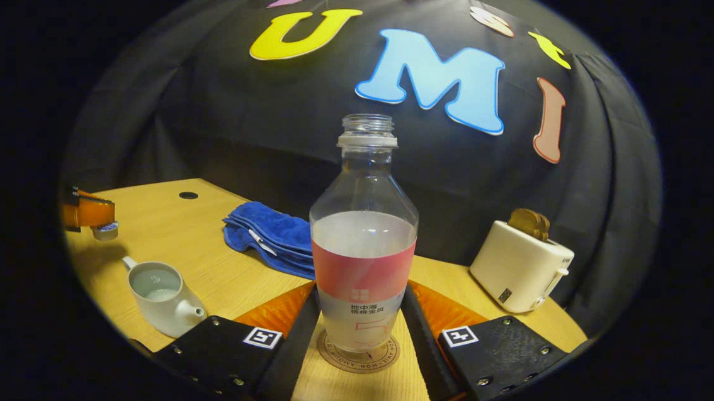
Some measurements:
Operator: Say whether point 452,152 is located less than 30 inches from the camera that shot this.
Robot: yep
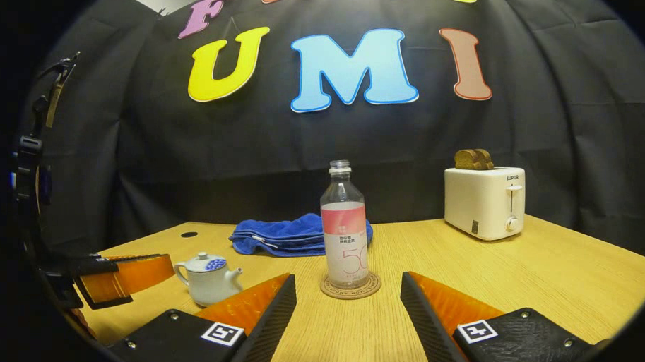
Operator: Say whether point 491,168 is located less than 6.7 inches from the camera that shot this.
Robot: nope
